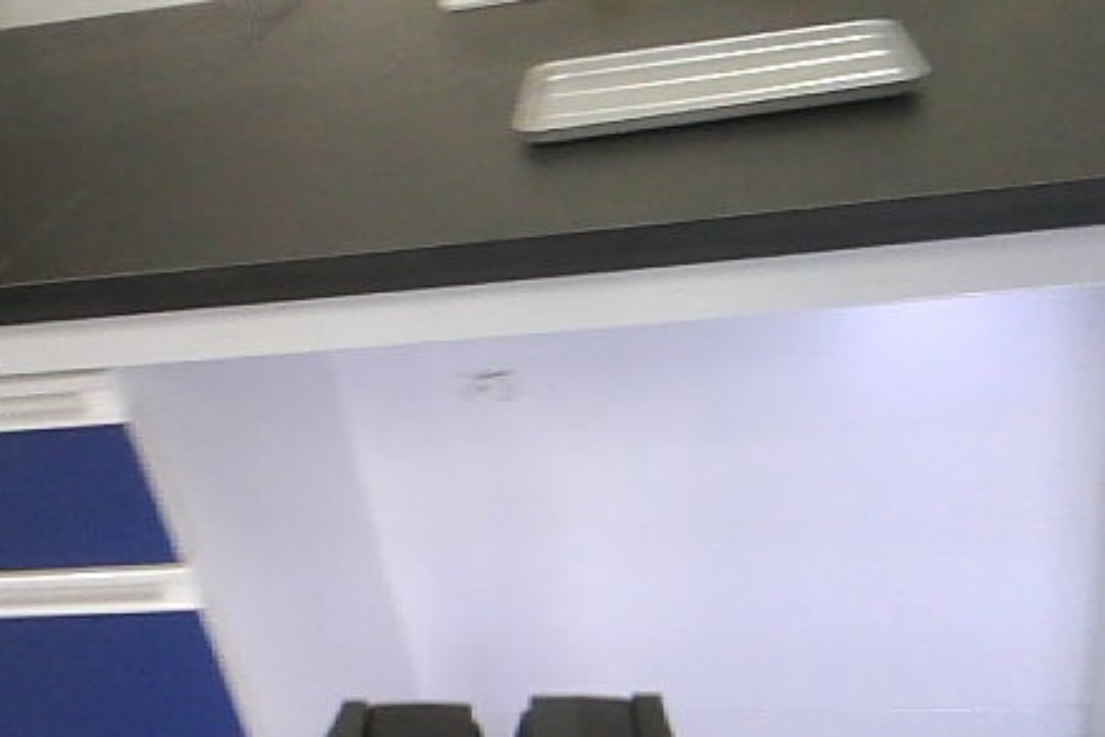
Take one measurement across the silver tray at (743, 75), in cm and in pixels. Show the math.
True size ~ 24.0 cm
Edges: (518, 106), (915, 52)
Size in the image = sqrt((915 - 518)**2 + (106 - 52)**2) = 401 px
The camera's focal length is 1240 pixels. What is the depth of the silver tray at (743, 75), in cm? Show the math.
Distance from the camera = focal length * true size / size in the image = 1240 * 24.0 / 401 = 74.2 cm
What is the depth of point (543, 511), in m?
1.219
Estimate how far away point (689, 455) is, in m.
1.160
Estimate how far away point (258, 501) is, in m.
0.934
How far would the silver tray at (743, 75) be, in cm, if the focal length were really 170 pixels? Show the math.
Distance from the camera = focal length * true size / size in the image = 170 * 24.0 / 401 = 10.2 cm
